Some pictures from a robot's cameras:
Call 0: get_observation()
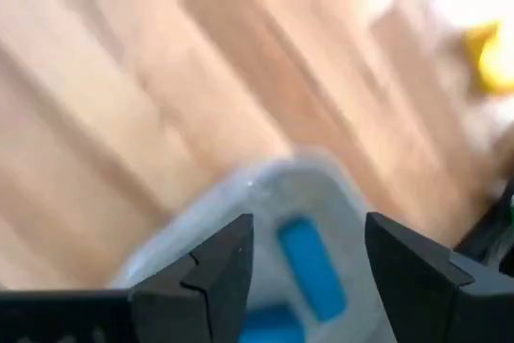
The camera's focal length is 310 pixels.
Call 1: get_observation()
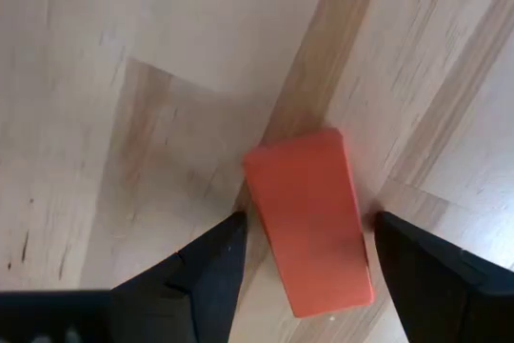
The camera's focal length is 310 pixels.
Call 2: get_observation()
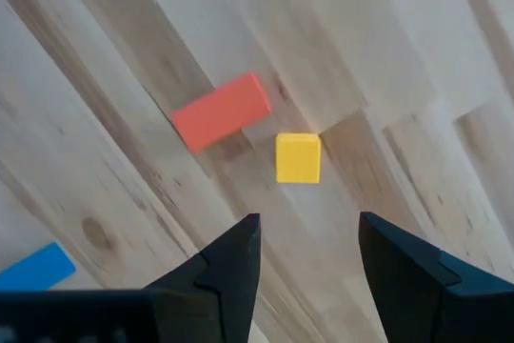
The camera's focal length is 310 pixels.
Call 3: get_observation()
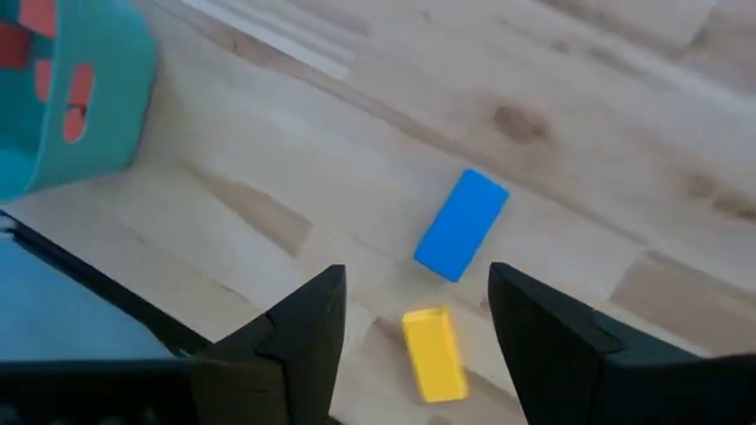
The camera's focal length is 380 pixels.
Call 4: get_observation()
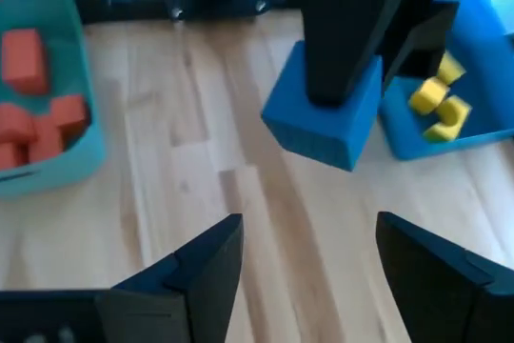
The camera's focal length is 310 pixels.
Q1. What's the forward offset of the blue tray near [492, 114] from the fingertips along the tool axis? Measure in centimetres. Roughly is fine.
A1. 34 cm or so.

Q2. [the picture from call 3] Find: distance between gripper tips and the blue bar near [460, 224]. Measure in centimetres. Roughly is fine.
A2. 13 cm away.

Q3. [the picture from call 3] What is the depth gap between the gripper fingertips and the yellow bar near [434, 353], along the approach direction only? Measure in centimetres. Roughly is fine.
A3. Approximately 11 cm.

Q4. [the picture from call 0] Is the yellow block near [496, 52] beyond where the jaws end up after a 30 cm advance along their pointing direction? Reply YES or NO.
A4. NO.

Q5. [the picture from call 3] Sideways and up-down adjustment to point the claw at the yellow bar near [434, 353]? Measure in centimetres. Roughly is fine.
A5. Shift it 2 cm to the right and 12 cm down.

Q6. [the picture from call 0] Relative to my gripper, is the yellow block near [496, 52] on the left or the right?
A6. Pretty sure it's right.

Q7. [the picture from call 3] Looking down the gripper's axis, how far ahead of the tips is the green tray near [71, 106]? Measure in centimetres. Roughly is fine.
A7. Something like 13 cm.

